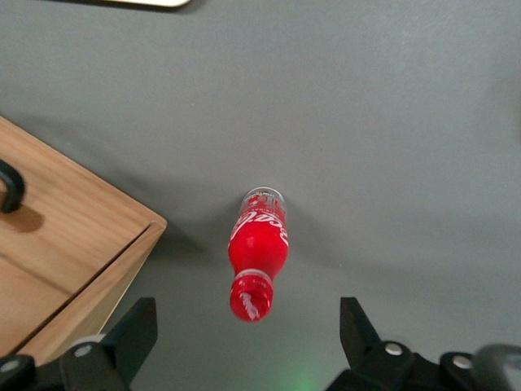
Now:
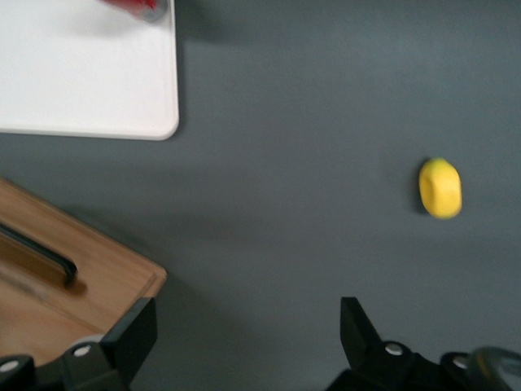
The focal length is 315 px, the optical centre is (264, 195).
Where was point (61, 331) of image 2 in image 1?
out of view
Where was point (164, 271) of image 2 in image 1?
[163, 221]
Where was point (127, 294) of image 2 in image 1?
[109, 239]
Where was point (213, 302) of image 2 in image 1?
[230, 270]
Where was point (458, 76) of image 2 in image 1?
out of view
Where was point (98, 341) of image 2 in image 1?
on the gripper
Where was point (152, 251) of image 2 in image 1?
[148, 191]
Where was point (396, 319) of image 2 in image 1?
[477, 299]
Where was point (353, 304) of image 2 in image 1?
on the gripper
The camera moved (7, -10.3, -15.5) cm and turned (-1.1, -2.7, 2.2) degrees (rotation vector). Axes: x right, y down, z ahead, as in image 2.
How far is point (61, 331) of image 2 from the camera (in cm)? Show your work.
In image 1: out of view, so can't triangulate
Depth by eye ≈ 35.2 cm
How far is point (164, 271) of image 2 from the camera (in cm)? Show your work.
In image 1: (163, 221)
Lens distortion: small
Corrected for the turn = (163, 221) rotated by (1.1, 2.7, -2.2) degrees = (180, 218)
Disparity in y = 218 - 271 = -53 px
Pixels from centre = 218 - 195 = 23 px
Depth = (focal length × move down - pixels from centre × move ahead) / disparity = (315 × (-10.3) - 23 × (-15.5)) / (-53) = (-3244.5 - (-356.5)) / (-53) = -2888 / (-53) = 54.5 cm
